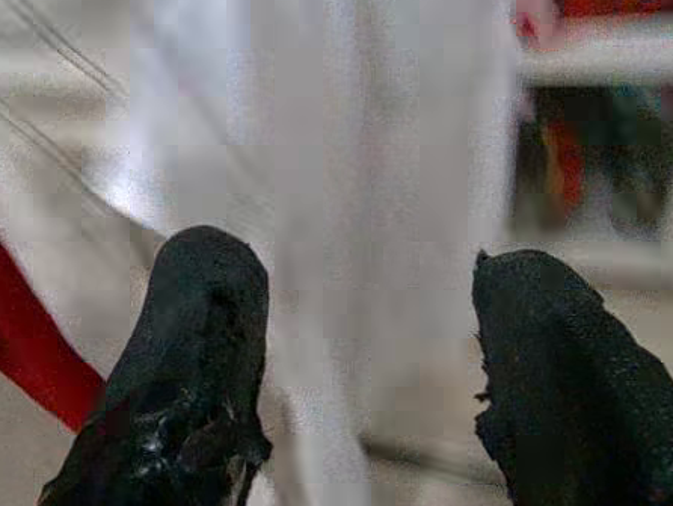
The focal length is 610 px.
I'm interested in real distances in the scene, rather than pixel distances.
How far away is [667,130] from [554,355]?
3.006ft

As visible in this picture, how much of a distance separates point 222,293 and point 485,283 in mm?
44

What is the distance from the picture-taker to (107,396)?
0.067 metres

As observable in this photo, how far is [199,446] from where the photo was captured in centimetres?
6.3

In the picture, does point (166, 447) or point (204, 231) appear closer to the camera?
point (166, 447)

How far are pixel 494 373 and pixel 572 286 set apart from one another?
0.021m

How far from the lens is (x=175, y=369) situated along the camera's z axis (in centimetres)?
6.5

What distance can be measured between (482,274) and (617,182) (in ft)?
2.830

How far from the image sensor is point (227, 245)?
91mm

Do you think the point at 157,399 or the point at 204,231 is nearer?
the point at 157,399

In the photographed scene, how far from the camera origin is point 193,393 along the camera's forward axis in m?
0.063

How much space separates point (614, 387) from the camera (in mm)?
66

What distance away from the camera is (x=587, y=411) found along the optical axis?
66mm

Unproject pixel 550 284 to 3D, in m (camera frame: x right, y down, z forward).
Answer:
(0.029, 0.004, 0.084)

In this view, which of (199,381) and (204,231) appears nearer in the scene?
(199,381)

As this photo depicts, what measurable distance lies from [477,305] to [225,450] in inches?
2.14

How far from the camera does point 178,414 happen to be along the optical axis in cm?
6.1

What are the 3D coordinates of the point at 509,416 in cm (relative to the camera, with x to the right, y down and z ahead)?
(2.4, 2.3, 8.8)

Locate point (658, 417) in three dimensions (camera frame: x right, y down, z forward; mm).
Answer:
(33, 17, 64)

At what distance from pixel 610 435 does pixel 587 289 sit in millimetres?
26

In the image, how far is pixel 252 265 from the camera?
9.3 centimetres
